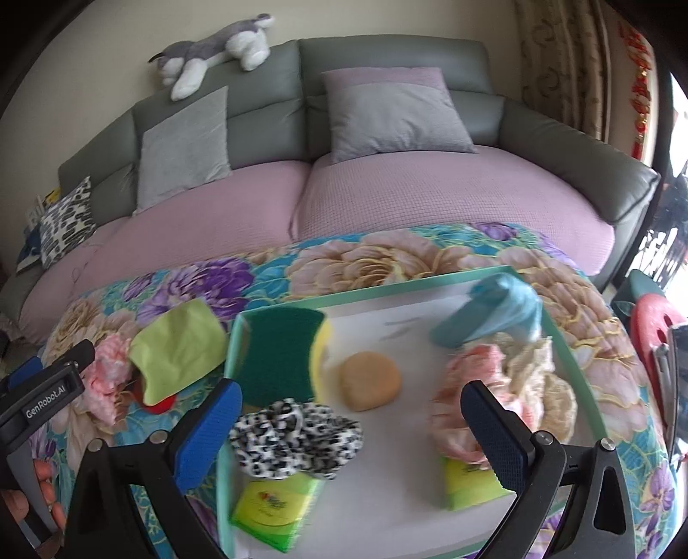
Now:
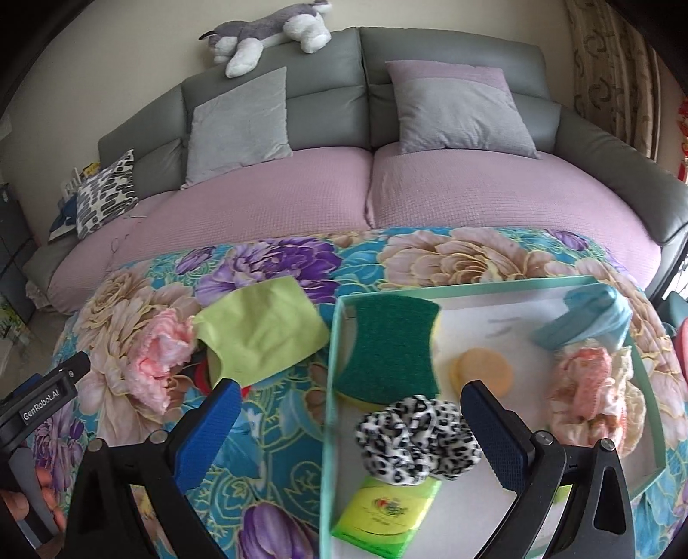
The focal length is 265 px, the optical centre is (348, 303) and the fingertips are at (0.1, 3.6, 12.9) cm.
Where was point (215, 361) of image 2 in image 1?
[143, 377]
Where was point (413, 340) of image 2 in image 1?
[295, 348]
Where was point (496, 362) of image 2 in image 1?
[381, 364]
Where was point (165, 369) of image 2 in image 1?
[111, 386]
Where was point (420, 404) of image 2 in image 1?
[286, 407]
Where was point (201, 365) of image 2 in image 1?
[138, 381]
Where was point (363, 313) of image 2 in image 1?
[255, 326]
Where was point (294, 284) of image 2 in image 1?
[204, 305]
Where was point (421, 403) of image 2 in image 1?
[287, 406]
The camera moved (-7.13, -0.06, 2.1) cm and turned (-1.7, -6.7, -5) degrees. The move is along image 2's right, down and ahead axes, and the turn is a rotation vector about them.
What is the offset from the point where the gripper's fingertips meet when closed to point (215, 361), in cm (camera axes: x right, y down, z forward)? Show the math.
Match in image 1: (143, 377)
Lens distortion: too large to triangulate
Estimated depth ≈ 20.6 cm
Right of the camera ≈ -11.6 cm
Down from the camera ≈ 5.0 cm
From the fingertips = (right, down, depth) − fingertips = (-11.6, 5.0, 20.6) − (0.1, 3.6, 12.9) = (-11.7, 1.4, 7.7) cm
Between the fingers? no
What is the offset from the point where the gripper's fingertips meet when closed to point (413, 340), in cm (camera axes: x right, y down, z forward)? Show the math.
Match in image 1: (295, 348)
Lens distortion: small
Corrected for the turn = (295, 348) rotated by (1.7, 6.7, 5) degrees = (323, 336)
Disparity in x = 323 − 413 = -90 px
Pixels from centre = 323 − 348 = -25 px
Depth = (focal length × move right − pixels from centre × move ahead) ÷ disparity = (265 × (-7.13) − (-25) × 2.1) ÷ (-90) = (-1889.45 − (-52.5)) ÷ (-90) = -1836.95 ÷ (-90) = 20.4 cm
Right of the camera ≈ 5.2 cm
Down from the camera ≈ 2.9 cm
From the fingertips = (right, down, depth) − fingertips = (5.2, 2.9, 20.4) − (0.1, 3.6, 12.9) = (5.1, -0.7, 7.5) cm
Between the fingers? no
